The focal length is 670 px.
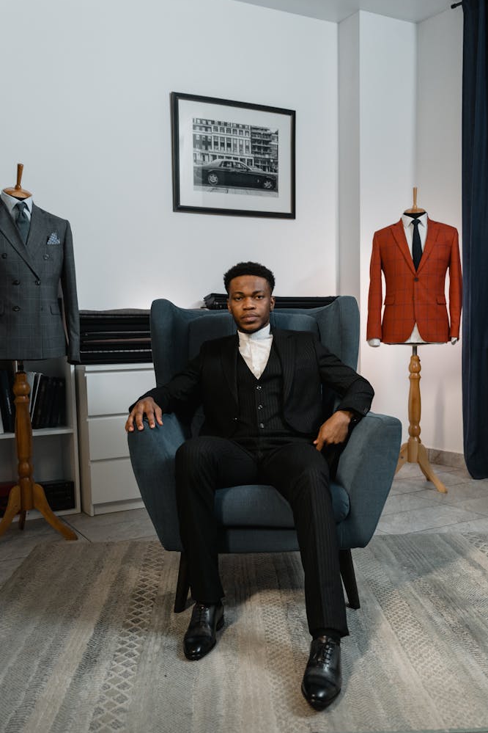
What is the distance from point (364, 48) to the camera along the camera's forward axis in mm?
4147

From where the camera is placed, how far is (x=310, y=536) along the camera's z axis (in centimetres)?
173

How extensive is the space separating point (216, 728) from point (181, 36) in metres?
3.53

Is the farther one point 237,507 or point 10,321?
point 10,321

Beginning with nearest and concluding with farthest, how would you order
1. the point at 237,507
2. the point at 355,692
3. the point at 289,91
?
the point at 355,692, the point at 237,507, the point at 289,91

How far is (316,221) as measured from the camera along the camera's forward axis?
426 cm

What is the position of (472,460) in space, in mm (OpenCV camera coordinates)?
(1329, 545, 3842)

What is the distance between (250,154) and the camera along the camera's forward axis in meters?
4.00

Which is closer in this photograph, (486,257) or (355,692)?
(355,692)

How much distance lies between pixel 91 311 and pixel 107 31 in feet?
5.04

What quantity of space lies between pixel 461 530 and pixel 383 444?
47.2 inches

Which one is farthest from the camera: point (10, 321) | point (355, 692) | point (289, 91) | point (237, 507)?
point (289, 91)

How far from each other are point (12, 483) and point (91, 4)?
97.9 inches

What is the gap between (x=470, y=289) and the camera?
3835mm

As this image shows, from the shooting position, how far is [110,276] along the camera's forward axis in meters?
3.61

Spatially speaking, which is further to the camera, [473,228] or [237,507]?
[473,228]

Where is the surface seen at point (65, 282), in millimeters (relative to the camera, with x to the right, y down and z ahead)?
(-780, -365, 2936)

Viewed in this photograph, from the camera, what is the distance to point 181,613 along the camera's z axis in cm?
206

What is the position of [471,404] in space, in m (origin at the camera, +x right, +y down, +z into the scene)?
(1.32, 0.22, 3.84)

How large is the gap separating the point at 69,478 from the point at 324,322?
5.62ft

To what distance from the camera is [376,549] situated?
8.54 feet

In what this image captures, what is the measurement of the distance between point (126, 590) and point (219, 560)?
1.38 ft

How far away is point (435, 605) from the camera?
208 centimetres
